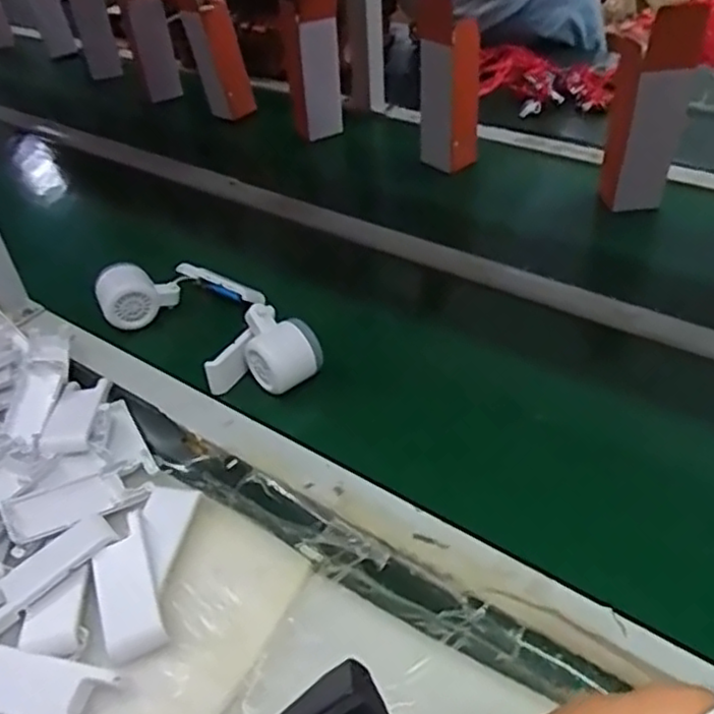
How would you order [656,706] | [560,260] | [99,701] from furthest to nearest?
1. [560,260]
2. [99,701]
3. [656,706]

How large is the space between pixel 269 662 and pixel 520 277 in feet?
1.707

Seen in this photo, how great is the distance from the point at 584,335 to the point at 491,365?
11.0 cm

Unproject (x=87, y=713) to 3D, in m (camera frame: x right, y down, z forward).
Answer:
(-0.163, 0.216, 0.418)

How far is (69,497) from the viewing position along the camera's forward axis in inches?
20.65

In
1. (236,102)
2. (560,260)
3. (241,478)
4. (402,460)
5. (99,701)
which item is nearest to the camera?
(99,701)

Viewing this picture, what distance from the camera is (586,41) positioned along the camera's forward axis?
132.5cm

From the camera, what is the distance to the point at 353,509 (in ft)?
1.796

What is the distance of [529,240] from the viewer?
3.478 feet

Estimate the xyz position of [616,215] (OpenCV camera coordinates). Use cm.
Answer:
(33.8, -18.5, 89.7)

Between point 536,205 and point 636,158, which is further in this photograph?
point 536,205

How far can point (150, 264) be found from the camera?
105.8 cm

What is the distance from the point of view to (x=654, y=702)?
25.3 centimetres

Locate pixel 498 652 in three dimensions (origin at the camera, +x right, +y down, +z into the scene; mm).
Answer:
(93, 193, 450)

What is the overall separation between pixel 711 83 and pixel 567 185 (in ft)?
1.192

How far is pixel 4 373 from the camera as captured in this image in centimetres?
66.0

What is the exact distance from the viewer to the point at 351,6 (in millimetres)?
1172

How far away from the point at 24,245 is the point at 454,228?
2.299 ft

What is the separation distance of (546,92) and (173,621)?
0.992m

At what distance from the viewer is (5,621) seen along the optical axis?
45.8 cm

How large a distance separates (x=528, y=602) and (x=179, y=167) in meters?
0.792

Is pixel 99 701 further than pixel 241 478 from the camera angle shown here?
No

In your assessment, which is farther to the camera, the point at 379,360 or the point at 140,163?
the point at 140,163
